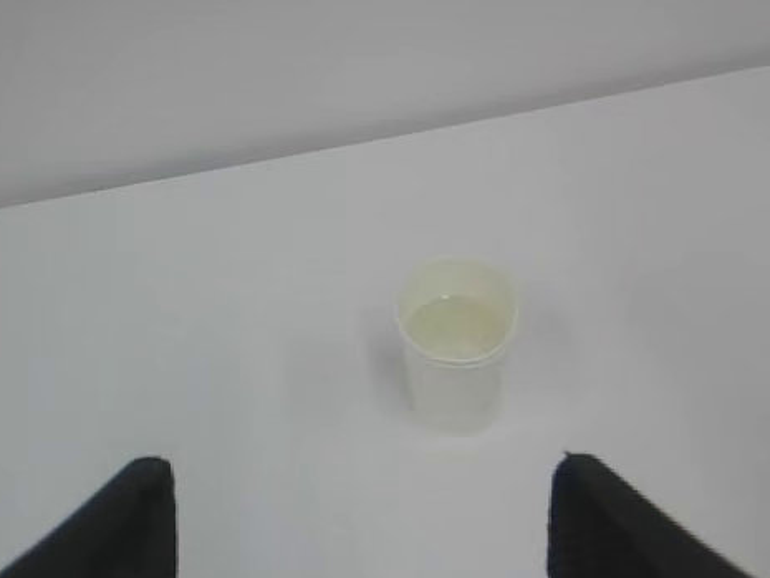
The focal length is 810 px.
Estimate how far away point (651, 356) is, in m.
0.507
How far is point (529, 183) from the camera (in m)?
0.630
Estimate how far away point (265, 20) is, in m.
0.603
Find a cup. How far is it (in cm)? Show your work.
Pixel: (457, 307)
Opposite edges: (433, 428), (467, 261)
Size in the image = √((467 - 433)² + (428 - 261)²) = 170 px
Physical size ≈ 10.0 cm
Distance = focal length · physical size / size in the image = 810 · 10.0 / 170 = 47.6 cm
